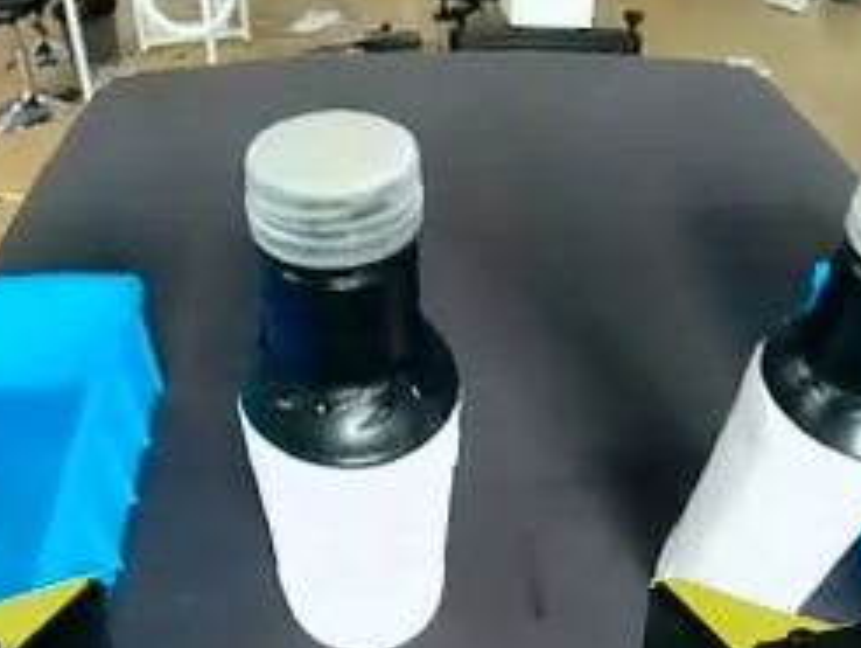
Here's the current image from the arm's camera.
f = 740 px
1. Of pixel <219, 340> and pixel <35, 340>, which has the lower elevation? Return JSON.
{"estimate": "pixel <219, 340>"}
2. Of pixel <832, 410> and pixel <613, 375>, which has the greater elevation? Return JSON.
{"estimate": "pixel <832, 410>"}
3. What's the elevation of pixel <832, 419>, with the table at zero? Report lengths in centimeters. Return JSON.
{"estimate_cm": 13.3}
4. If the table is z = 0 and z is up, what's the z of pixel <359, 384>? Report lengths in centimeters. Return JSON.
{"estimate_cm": 14.3}
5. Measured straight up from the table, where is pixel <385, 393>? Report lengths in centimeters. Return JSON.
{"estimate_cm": 14.0}
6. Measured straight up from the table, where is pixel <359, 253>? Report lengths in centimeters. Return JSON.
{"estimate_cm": 18.1}
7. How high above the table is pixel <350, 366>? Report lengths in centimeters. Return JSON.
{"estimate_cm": 14.9}
